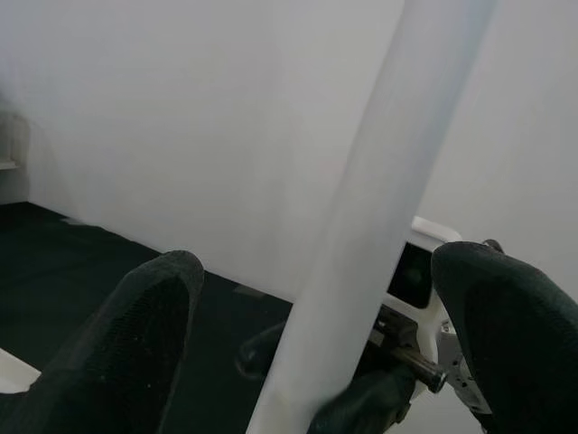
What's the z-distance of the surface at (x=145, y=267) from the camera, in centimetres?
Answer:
8.1 centimetres
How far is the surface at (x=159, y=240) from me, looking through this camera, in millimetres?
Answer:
832 millimetres
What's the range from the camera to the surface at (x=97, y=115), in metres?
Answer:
0.814 metres
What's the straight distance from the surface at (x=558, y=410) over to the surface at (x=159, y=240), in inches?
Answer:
33.3 inches
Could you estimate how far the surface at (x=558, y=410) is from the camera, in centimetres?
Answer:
6.2 centimetres
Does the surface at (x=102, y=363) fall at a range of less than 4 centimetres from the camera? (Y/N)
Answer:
N
